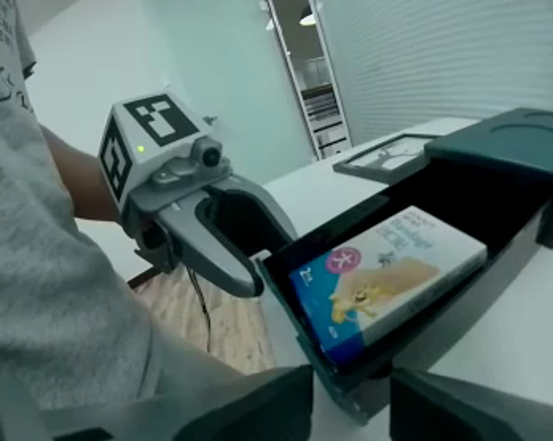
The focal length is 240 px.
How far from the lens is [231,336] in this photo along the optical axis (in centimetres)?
125.3

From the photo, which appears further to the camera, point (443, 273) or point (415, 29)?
point (415, 29)

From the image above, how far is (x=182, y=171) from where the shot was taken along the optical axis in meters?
0.208

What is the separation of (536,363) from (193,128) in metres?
0.317

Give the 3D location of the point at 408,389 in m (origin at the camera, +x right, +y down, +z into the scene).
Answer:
(0.044, 0.061, 0.064)

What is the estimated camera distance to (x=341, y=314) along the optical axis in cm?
13.7

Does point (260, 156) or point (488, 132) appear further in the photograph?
point (260, 156)

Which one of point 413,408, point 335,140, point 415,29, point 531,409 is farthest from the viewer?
point 335,140

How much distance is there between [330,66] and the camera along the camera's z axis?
1119mm

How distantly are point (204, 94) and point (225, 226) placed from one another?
1957 mm

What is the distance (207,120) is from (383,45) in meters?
1.483

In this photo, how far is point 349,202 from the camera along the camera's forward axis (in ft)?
1.026

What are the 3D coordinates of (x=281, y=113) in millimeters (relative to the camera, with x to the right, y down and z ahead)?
(10, -889, 1984)

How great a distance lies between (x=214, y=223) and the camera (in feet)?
0.768

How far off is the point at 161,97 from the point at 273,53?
201.6cm

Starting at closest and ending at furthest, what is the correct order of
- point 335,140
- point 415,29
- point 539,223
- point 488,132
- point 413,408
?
point 413,408 < point 539,223 < point 488,132 < point 415,29 < point 335,140

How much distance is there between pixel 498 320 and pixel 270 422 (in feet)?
0.503

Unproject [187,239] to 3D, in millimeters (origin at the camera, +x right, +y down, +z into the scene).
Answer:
(-66, 13, 181)

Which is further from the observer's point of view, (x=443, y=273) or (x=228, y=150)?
(x=228, y=150)

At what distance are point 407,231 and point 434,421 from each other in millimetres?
142

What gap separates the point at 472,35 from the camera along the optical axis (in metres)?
0.371

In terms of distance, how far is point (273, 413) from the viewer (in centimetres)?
6.6

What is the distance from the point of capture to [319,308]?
0.492 feet
